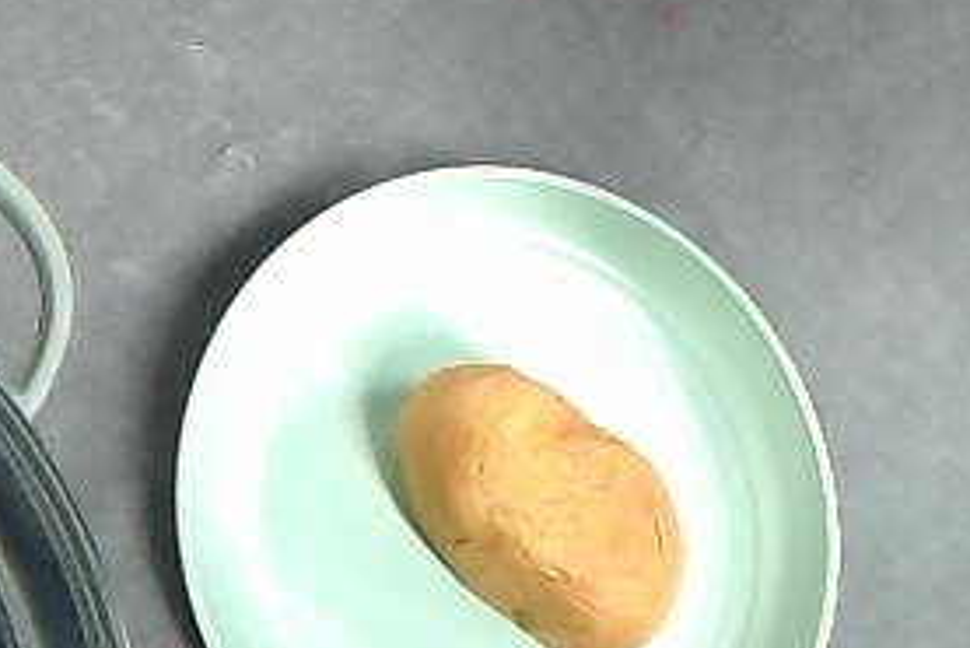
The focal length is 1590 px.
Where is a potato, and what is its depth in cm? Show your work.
Position in the image: (544, 513)
Edge pixels: (405, 409), (671, 608)
Apparent size = √((671 - 405)² + (608 - 409)²) = 332 px
Actual size ≈ 9.3 cm
Depth = focal length · actual size / apparent size = 1590 · 9.3 / 332 = 44.5 cm
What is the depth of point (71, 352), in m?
0.444
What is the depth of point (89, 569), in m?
0.287
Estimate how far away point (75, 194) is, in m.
0.453
